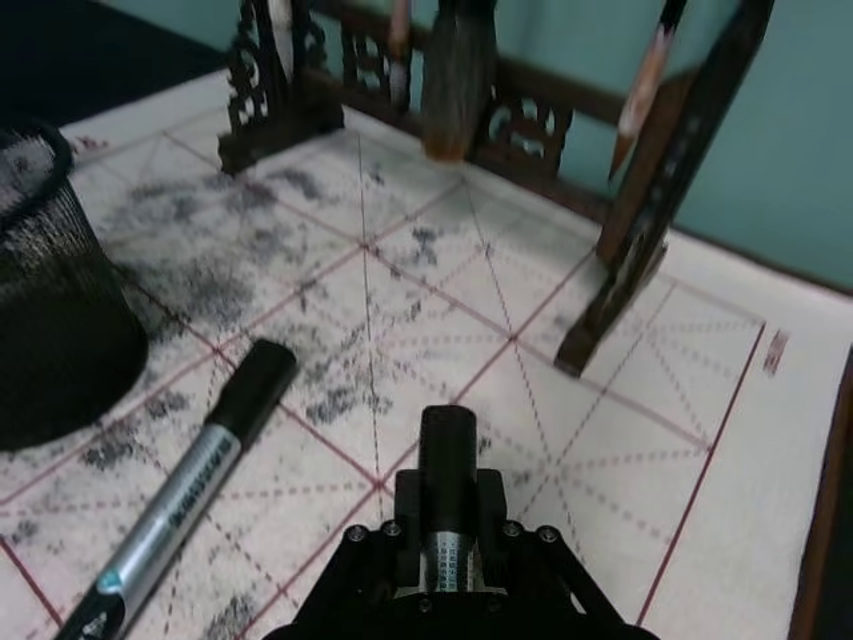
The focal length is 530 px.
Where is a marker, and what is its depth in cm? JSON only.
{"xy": [264, 374], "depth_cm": 21.5}
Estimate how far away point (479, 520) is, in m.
0.15
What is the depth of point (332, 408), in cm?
22.3
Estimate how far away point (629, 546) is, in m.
0.19
